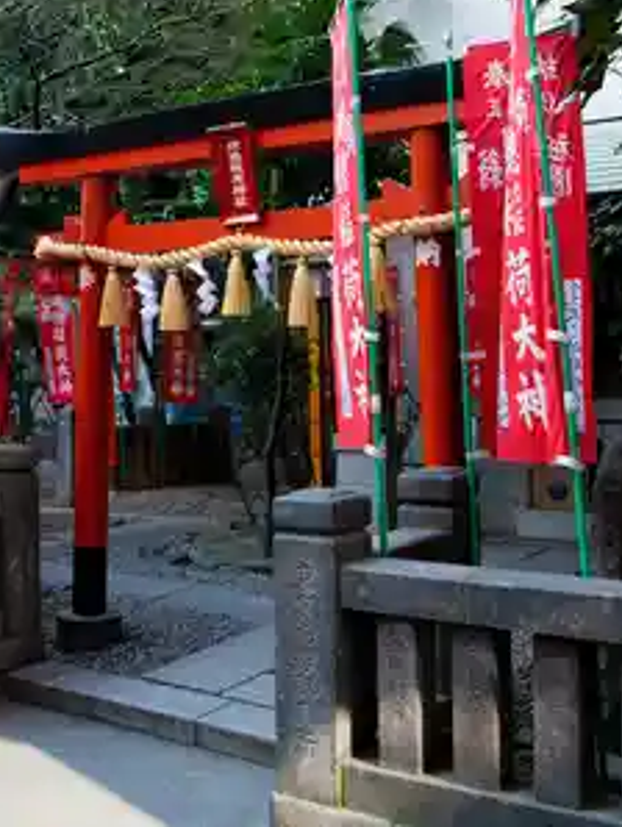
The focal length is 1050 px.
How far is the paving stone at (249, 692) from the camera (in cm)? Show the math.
Endpoints: (223, 695), (275, 695)
True size ≈ 31.9 cm
Size in the image = 275 − 223 = 52 px
Depth = focal length × true size ÷ size in the image = 1050 × 31.9 ÷ 52 = 644.1 cm
